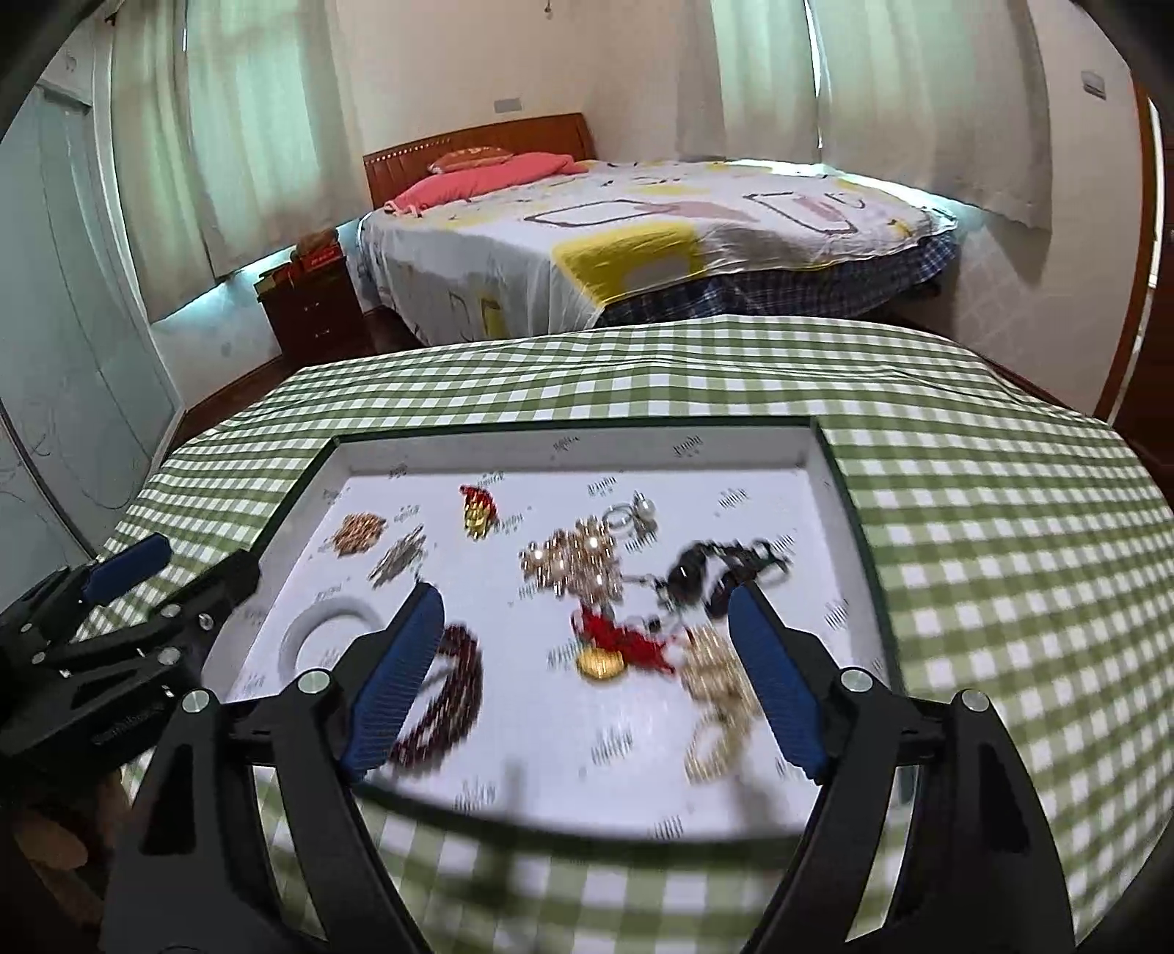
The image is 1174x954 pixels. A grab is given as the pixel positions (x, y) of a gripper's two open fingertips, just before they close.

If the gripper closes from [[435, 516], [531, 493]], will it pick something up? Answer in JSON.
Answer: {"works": true}

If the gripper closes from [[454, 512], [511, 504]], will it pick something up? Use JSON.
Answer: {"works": true}

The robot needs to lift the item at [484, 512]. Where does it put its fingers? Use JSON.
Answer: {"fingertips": [[451, 519], [513, 511]]}

